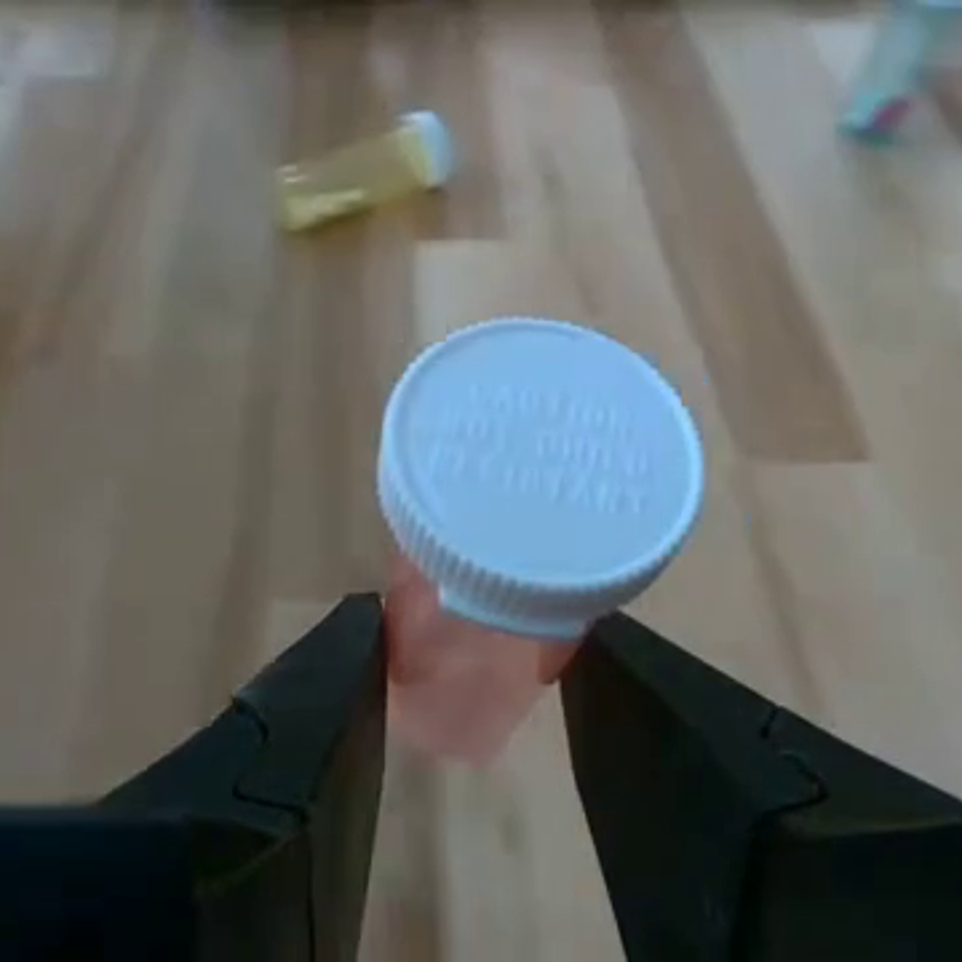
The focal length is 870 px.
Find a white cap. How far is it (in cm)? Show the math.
Pixel: (543, 471)
Endpoints: (444, 341), (629, 596)
Size in the image = sqrt((629 - 444)^2 + (596 - 341)^2) = 315 px
True size ≈ 2.8 cm
Depth = focal length * true size / size in the image = 870 * 2.8 / 315 = 7.7 cm
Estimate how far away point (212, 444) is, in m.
0.251
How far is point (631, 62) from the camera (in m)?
0.370
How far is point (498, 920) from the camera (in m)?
0.179
